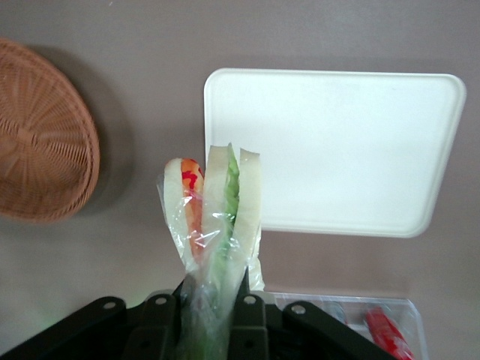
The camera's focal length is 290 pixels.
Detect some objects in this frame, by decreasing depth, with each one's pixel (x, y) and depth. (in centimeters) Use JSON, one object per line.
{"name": "clear plastic container", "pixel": [403, 313], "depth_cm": 53.9}
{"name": "red packaged item", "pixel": [384, 332], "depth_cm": 49.8}
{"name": "brown wicker basket", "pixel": [49, 153], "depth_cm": 49.2}
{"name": "white rectangular tray", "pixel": [367, 154], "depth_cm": 45.5}

